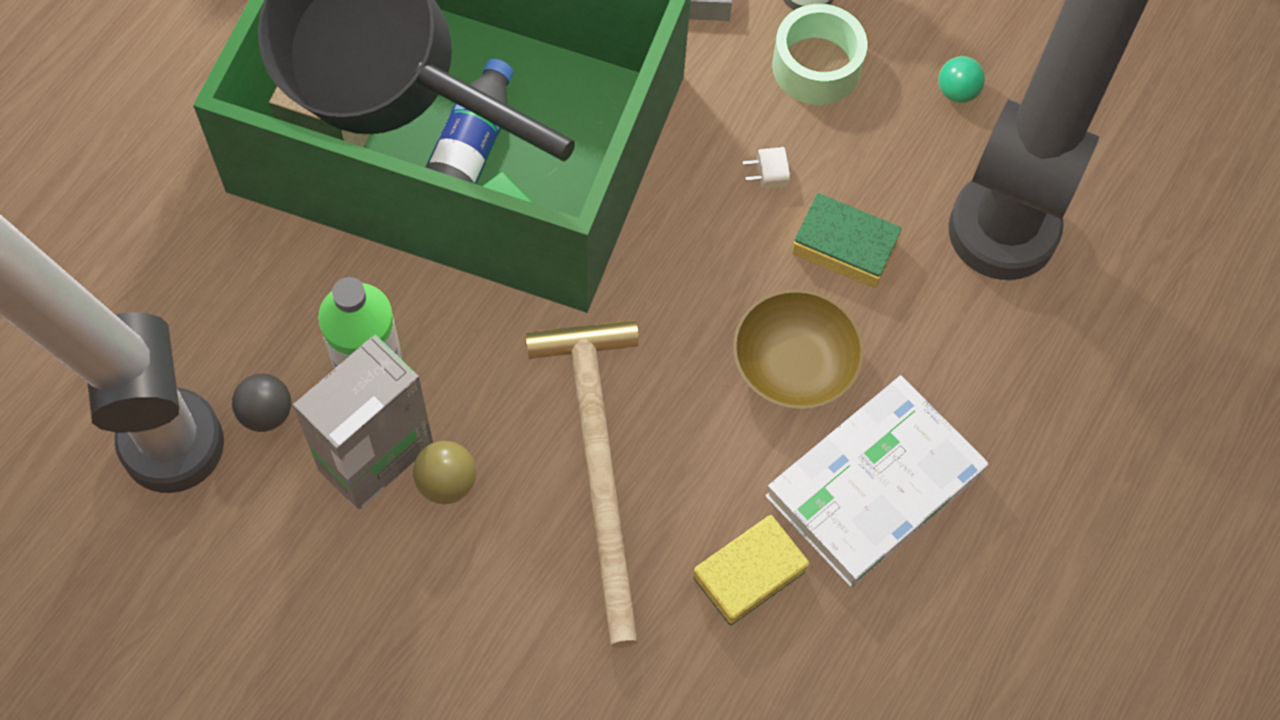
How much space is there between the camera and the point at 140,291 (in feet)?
5.988

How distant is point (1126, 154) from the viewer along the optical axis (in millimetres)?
1920

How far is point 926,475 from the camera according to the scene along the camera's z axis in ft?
5.692

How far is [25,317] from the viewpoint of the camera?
4.600 ft

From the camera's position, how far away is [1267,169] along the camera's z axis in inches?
75.47

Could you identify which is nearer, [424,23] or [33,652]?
[33,652]

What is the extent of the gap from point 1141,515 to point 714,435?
42.2cm

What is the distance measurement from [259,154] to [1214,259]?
978 mm

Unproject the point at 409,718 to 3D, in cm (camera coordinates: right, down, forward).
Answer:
(-21.2, 32.9, 165.8)

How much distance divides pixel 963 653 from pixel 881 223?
1.454 ft

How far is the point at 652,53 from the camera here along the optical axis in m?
1.755

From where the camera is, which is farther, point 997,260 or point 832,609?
point 997,260

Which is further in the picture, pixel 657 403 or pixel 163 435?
pixel 657 403

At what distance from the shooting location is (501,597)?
170.6 cm

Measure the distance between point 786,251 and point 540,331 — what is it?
272 mm

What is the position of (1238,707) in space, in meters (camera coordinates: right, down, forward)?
(0.557, 0.324, 1.682)

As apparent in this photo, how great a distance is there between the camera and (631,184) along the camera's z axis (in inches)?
72.14
